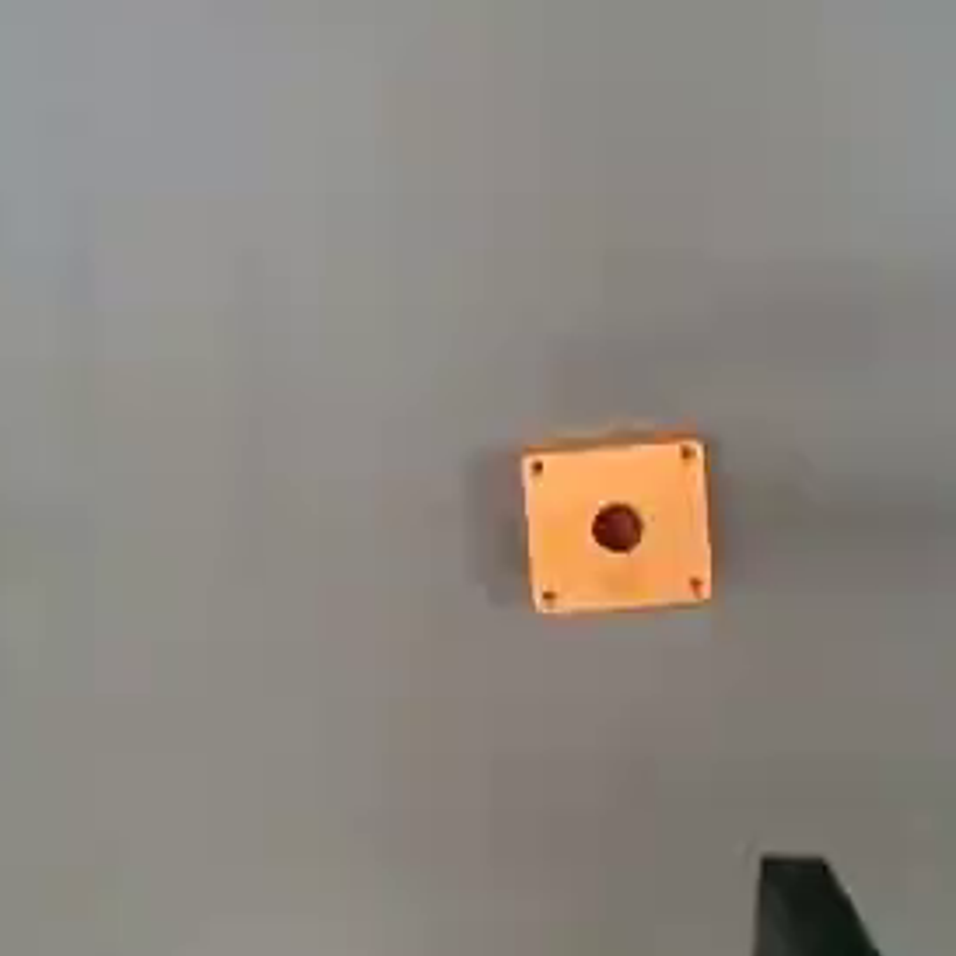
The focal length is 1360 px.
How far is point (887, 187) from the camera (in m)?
0.595
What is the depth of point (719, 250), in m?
0.600
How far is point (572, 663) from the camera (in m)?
0.632
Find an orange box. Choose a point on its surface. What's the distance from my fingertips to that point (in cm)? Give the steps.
Where the fingertips would meet: pixel (364, 877), depth ≈ 15.6 cm
Orange box: pixel (621, 506), depth ≈ 58.8 cm
Forward = object depth - fingertip depth = 58.8 - 15.6 = 43.2 cm
Right of the fingertips ≈ 8.8 cm
Down from the fingertips ≈ -2.0 cm
Straight-line distance = √(forward² + right² + down²) = √(43.2² + 8.8² + (-2.0)²) = 44.1 cm
